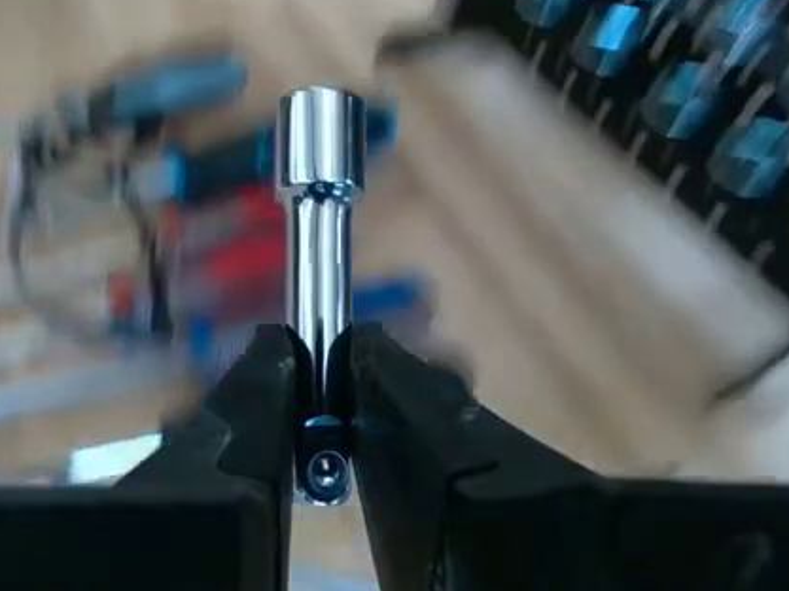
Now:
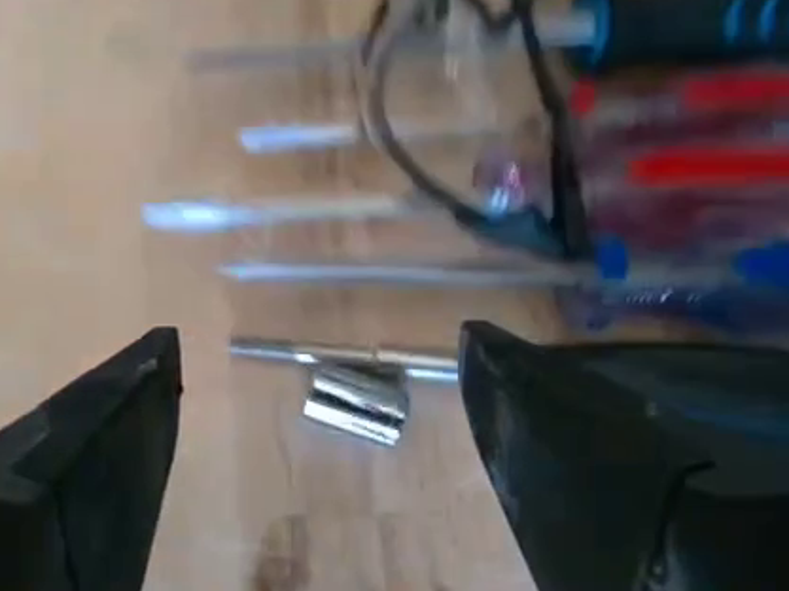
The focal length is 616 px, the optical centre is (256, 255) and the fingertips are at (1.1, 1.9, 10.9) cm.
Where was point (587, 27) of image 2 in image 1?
[171, 180]
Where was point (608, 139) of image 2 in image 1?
[194, 254]
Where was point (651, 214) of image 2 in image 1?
[229, 297]
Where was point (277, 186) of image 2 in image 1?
out of view
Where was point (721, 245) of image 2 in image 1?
[275, 304]
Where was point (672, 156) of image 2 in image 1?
[233, 255]
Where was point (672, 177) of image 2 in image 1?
[235, 269]
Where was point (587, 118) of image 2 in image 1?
[178, 243]
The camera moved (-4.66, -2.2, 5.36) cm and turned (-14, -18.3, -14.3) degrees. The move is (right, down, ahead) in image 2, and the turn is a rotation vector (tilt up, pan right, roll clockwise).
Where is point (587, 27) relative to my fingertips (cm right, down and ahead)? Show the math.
Same point in image 1: (171, 180)
Lens distortion: small
Without the rotation = (171, 180) rotated by (14, 18.3, 14.3) degrees = (413, 23)
Parallax in x = 413 − 587 = -174 px
Pixels from centre = 413 − 256 = 157 px
Depth = (focal length × move right − pixels from centre × move ahead) ÷ parallax = (616 × (-4.66) − 157 × 5.36) ÷ (-174) = (-2870.56 − 841.52) ÷ (-174) = -3712.08 ÷ (-174) = 21.3 cm
Right of the camera ≈ 11.6 cm
Down from the camera ≈ -8.0 cm
Offset = (right, down, depth) − fingertips = (11.6, -8.0, 21.3) − (1.1, 1.9, 10.9) = (10.5, -9.9, 10.4) cm
Between the fingers? no
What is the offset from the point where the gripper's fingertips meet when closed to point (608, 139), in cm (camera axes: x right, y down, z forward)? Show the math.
Same point in image 1: (194, 254)
Lens distortion: small
Without the rotation = (194, 254) rotated by (14, 18.3, 14.3) degrees = (415, 108)
Parallax in x = 415 − 608 = -193 px
Pixels from centre = 415 − 256 = 159 px
Depth = (focal length × move right − pixels from centre × move ahead) ÷ parallax = (616 × (-4.66) − 159 × 5.36) ÷ (-193) = (-2870.56 − 852.24) ÷ (-193) = -3722.8 ÷ (-193) = 19.3 cm
Right of the camera = (x − centre x) × depth ÷ focal length = (608 − 256) × 19.3 ÷ 616 = 11.0 cm
Down from the camera = (y − centre y) × depth ÷ focal length = (139 − 255) × 19.3 ÷ 616 = -3.6 cm
Offset = (right, down, depth) − fingertips = (11.0, -3.6, 19.3) − (1.1, 1.9, 10.9) = (9.9, -5.5, 8.4) cm
Between the fingers? no
